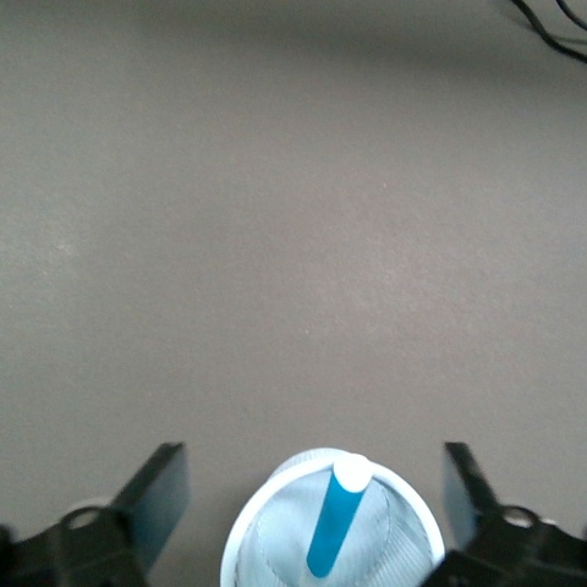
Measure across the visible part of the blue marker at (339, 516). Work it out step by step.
Actual size ≈ 1.3 cm
Edges: (322, 509), (351, 521)
Size in pixels = √((351 − 322)² + (521 − 509)²) = 31 px
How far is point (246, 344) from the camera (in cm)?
29.4
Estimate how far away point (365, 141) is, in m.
0.33
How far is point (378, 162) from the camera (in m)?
0.33
